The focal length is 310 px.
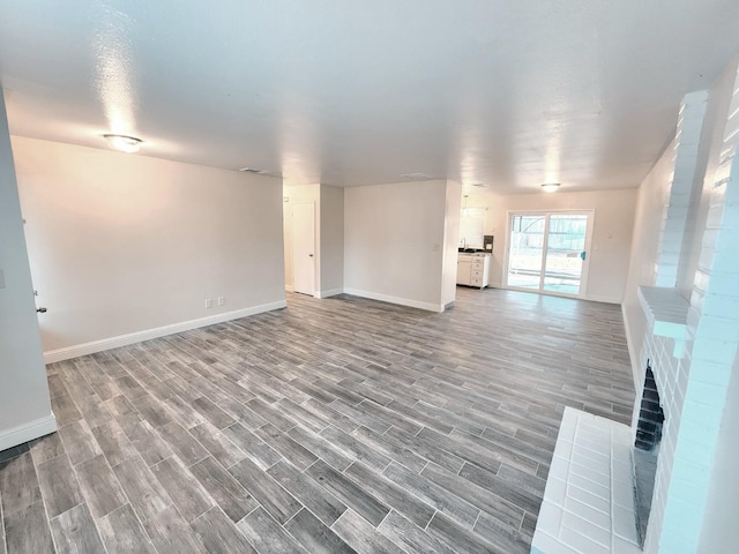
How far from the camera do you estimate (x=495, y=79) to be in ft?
5.65

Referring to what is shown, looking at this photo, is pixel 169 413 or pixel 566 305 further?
pixel 566 305

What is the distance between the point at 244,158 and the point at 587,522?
14.4 feet

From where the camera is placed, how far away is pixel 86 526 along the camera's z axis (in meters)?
1.61

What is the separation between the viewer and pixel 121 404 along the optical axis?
2.68 m

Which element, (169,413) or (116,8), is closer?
(116,8)

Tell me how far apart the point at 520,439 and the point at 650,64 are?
2389 millimetres

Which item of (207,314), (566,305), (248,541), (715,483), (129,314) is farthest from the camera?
(566,305)

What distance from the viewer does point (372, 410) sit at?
2.68m

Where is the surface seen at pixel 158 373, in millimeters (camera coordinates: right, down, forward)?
(-2172, 994, 3238)

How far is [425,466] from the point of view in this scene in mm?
2053

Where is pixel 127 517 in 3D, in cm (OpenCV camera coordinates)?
(-128, 127, 166)

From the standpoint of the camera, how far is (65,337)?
3492 millimetres

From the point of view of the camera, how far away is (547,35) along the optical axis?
4.34 ft

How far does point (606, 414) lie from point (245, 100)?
3.73 m

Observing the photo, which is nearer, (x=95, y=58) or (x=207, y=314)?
(x=95, y=58)

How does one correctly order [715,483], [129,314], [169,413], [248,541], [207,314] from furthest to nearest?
[207,314]
[129,314]
[169,413]
[248,541]
[715,483]

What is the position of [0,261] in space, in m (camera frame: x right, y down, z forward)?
(-2.42, -0.10, 2.06)

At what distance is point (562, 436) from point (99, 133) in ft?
15.0

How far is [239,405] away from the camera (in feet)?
8.87

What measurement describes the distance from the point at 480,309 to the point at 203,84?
5406 mm

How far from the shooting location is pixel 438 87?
72.4 inches

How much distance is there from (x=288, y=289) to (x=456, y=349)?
4.54 meters
